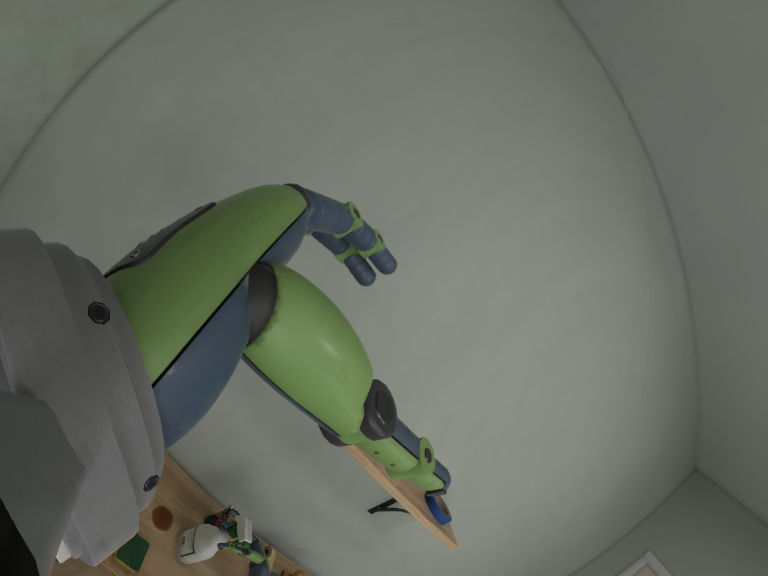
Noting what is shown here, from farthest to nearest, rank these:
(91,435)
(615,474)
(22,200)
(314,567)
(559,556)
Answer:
(559,556), (615,474), (314,567), (22,200), (91,435)

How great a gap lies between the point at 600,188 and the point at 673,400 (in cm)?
101.2

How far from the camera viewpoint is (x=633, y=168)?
816 millimetres

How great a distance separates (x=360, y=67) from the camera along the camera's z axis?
697 mm

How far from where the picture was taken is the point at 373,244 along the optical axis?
7.91 inches

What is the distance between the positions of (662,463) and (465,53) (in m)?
1.92

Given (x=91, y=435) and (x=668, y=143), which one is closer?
(x=91, y=435)

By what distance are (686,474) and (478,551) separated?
4.581 ft

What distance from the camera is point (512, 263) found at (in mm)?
823

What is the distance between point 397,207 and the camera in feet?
2.52

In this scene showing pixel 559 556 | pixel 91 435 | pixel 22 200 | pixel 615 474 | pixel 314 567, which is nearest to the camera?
pixel 91 435

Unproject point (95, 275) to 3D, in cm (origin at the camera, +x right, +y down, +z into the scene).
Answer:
(-5.2, -0.2, 4.5)

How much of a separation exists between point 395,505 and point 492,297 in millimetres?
721

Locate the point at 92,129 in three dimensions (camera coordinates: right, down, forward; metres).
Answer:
(-0.830, -0.451, 0.630)

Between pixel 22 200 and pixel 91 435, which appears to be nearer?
pixel 91 435

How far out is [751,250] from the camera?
0.56 m

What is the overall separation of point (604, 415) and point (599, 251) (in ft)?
1.95

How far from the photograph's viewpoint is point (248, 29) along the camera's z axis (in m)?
0.64

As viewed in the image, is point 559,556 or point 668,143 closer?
point 668,143

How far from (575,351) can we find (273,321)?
103.4cm

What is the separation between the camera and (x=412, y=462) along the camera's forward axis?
120mm

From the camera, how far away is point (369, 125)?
28.65 inches

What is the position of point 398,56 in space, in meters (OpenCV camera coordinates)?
(0.036, -0.574, 0.700)
